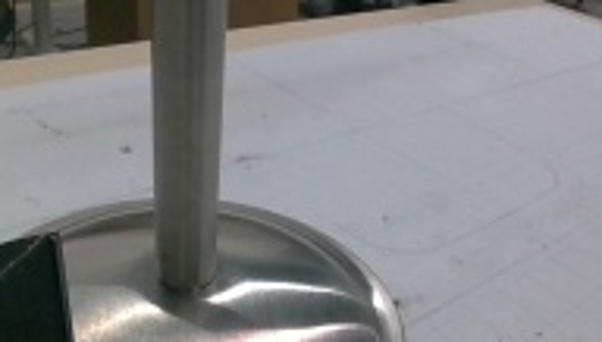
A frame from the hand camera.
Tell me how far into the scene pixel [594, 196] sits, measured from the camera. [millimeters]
roughly 351 millimeters

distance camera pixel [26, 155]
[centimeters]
roughly 31.8 centimeters

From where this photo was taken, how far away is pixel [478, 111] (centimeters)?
roughly 44.5 centimeters

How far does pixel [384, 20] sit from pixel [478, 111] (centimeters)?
roughly 21.2 centimeters

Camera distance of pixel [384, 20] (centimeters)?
roughly 62.9 centimeters

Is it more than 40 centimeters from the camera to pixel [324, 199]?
nope

